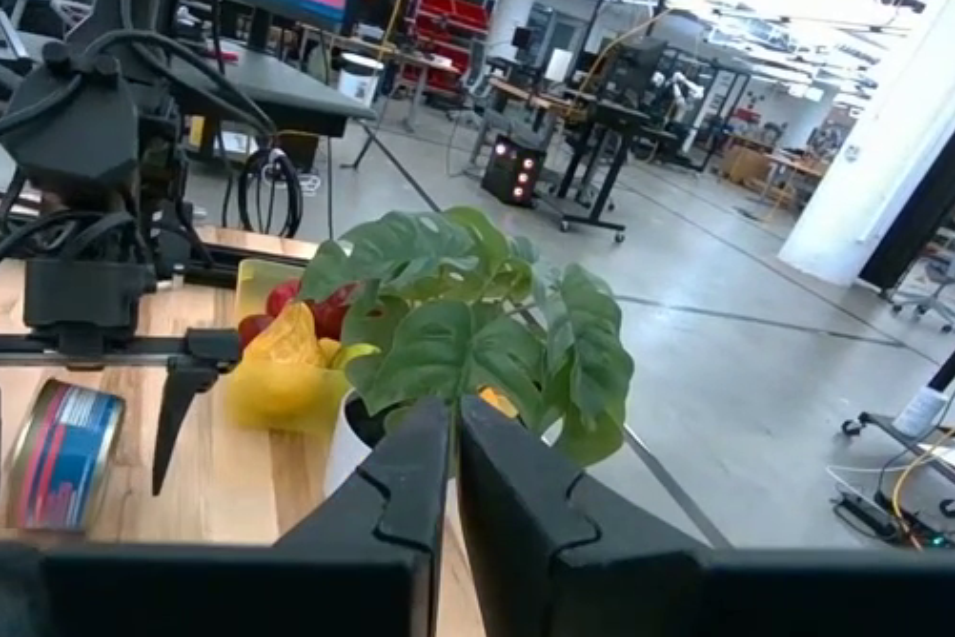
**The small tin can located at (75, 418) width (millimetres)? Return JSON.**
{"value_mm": 51}

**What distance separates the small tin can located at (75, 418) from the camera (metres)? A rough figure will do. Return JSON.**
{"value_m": 0.36}

